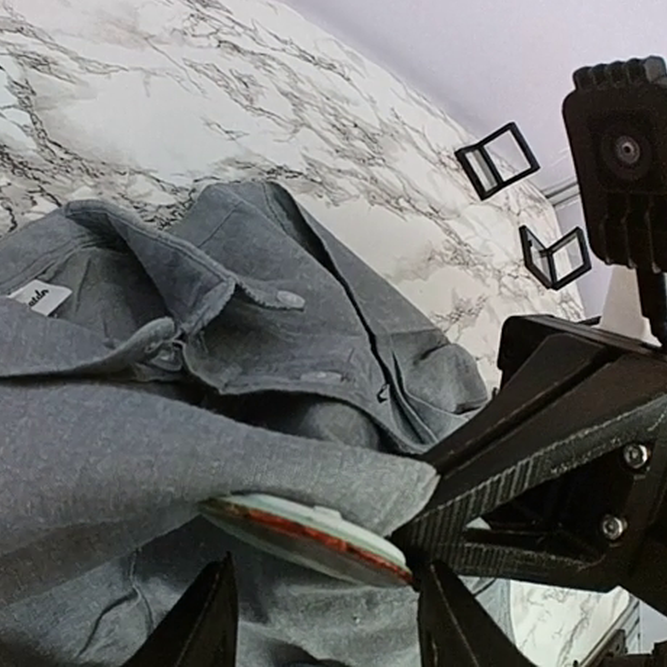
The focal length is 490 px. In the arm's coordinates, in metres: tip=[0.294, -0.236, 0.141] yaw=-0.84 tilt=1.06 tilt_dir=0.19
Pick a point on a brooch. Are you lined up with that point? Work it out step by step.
Brooch: pixel (306, 537)
Where the gripper would land if lowered vertically: (327, 582)
Error right in the image ≈ -0.013 m
Error up in the image ≈ 0.011 m
Image right, in the arm's axes = (cos(yaw), sin(yaw)) = (cos(-0.84), sin(-0.84)) = (0.667, -0.745)
Image up, in the arm's axes = (-sin(yaw), cos(yaw)) = (0.745, 0.667)
Move = error right * image right + error up * image up = -0.013 * (0.667, -0.745) + 0.011 * (0.745, 0.667) = (0.000, 0.017) m
Goal = tip + move = (0.294, -0.236) + (0.000, 0.017) = (0.294, -0.219) m
Distance to move = sqrt(0.000^2 + 0.017^2) = 0.017 m
Lined up (within 0.02 m)? 0.017 < 0.02, so yes
